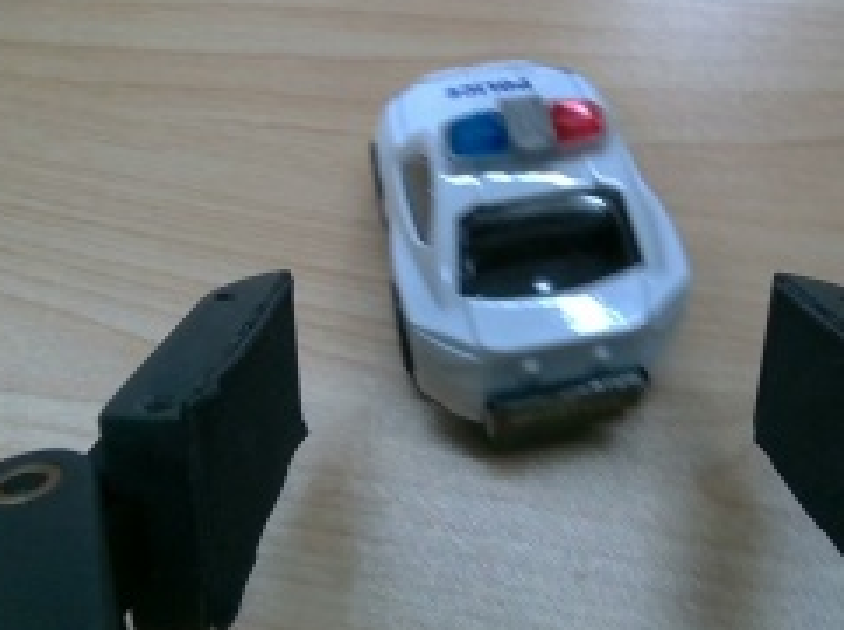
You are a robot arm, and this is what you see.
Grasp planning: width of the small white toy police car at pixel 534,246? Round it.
About 4 centimeters.

